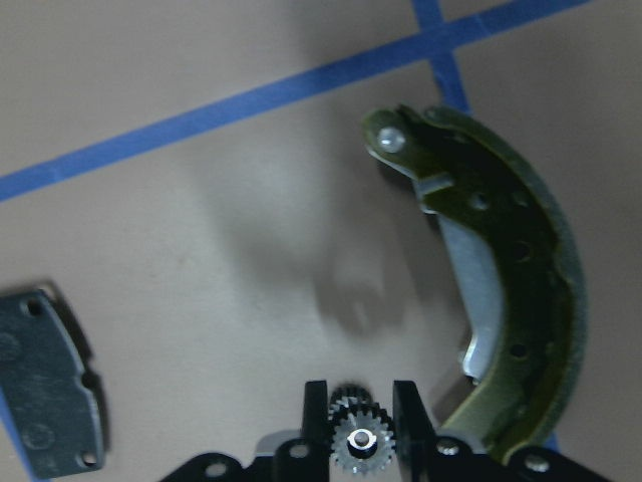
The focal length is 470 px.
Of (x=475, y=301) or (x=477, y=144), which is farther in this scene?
(x=475, y=301)

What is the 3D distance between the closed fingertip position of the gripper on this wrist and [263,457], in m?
0.059

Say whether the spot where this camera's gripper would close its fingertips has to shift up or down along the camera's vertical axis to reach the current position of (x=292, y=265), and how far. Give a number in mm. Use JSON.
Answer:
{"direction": "up", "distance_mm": 47}

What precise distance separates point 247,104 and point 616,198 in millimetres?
160

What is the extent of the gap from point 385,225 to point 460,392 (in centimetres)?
8.5

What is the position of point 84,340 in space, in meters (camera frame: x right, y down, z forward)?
(-0.111, 0.045, 0.215)

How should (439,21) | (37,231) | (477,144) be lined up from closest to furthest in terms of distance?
(477,144), (439,21), (37,231)

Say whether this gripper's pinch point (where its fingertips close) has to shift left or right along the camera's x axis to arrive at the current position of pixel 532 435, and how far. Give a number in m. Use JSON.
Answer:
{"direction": "right", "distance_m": 0.070}

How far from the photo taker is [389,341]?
0.211 meters

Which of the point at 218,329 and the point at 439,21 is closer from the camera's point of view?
the point at 439,21

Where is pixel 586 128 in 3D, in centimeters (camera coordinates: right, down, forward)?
(10.8, -4.7, 19.1)

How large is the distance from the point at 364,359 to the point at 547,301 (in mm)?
81

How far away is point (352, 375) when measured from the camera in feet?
0.704

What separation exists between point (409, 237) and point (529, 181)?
54mm

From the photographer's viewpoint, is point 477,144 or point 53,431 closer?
point 477,144

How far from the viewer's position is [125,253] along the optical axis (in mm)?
207

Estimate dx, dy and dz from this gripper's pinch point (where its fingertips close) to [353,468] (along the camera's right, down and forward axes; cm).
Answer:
(-0.6, -0.6, -5.4)

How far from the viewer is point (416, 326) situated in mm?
209

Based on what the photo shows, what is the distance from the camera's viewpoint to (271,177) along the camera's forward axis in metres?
0.199

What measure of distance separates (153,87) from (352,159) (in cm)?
8.8

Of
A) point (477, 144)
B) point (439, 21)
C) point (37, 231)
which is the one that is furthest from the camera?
point (37, 231)

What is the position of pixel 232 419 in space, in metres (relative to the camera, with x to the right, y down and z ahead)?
(-0.043, 0.084, 0.221)

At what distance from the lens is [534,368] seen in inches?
7.54

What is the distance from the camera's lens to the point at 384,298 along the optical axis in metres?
0.207

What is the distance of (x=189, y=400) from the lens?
22.0 centimetres

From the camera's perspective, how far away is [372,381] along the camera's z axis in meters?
0.215

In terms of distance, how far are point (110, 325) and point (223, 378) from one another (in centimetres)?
5.7
